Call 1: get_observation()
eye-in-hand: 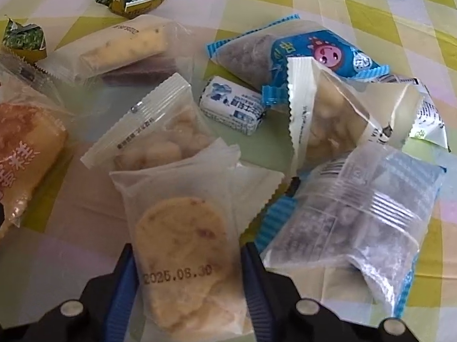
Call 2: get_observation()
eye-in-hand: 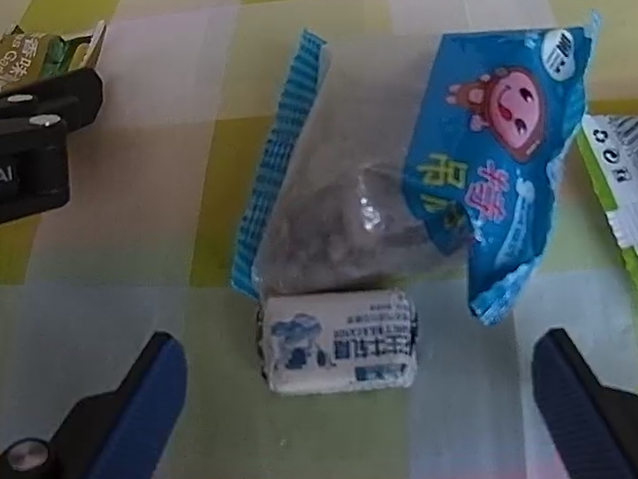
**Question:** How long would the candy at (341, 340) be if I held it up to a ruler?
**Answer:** Around 34 mm, longest side.

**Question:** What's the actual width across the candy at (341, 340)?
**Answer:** Maybe 22 mm.

